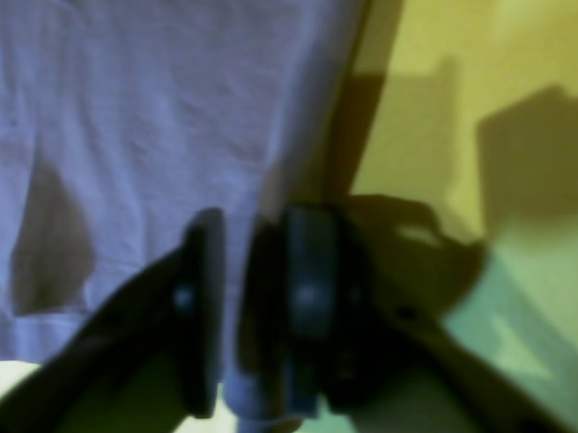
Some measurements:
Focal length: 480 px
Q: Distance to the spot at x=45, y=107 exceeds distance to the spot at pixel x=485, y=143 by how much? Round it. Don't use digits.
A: Four centimetres
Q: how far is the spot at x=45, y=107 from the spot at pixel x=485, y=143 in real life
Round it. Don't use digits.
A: Fourteen centimetres
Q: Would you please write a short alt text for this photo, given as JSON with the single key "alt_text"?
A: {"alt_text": "Blurry close-up of a dark gripper at the edge of a greyish-purple fabric, with a yellow and green surface beside it."}
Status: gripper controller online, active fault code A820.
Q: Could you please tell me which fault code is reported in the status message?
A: The reported fault code is A820.
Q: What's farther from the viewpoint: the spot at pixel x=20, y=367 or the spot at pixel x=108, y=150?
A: The spot at pixel x=20, y=367
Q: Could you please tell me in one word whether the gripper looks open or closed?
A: Closed
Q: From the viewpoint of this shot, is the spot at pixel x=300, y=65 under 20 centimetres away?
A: Yes
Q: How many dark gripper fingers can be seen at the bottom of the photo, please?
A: There are two dark gripper fingers in view.
